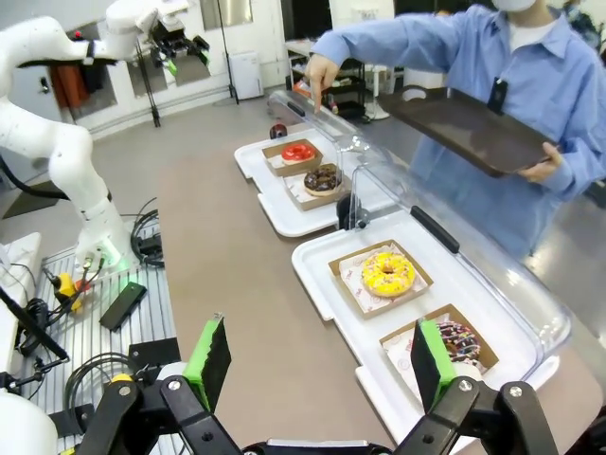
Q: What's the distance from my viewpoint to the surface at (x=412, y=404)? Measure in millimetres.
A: Close to 425 millimetres.
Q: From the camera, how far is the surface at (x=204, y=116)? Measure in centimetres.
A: Roughly 388.6 centimetres from the viewpoint.
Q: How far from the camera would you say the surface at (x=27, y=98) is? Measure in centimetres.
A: Maybe 286.7 centimetres.
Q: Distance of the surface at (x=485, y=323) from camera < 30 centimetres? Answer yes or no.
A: No.
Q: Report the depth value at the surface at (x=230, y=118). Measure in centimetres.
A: Somewhere near 371.5 centimetres.
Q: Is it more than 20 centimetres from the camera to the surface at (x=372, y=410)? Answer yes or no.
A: Yes.
